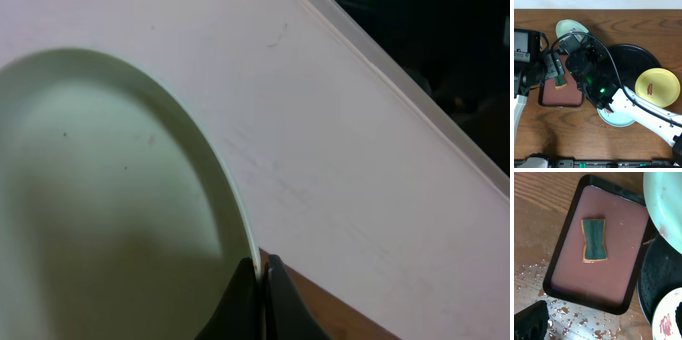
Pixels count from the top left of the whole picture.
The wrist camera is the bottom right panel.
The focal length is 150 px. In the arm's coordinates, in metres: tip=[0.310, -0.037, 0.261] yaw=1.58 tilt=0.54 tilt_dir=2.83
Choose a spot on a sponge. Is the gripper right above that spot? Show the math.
Sponge: pixel (594, 240)
Going straight down, the gripper lands at: (590, 275)
Gap right in the picture: about 0.007 m
Gap up in the picture: about 0.079 m
Picture right, in the arm's axes = (cos(yaw), sin(yaw)) = (cos(1.58), sin(1.58)) = (-0.009, 1.000)
Picture up, in the arm's axes = (-sin(yaw), cos(yaw)) = (-1.000, -0.009)
Move = gap right * picture right + gap up * picture up = 0.007 * (-0.009, 1.000) + 0.079 * (-1.000, -0.009) = (-0.079, 0.006) m
Goal = tip + move = (0.310, -0.037) + (-0.079, 0.006) = (0.231, -0.031) m
Length of the move = sqrt((-0.079)^2 + 0.006^2) = 0.079 m
Lined up (within 0.02 m)? 0.079 >= 0.02, so no
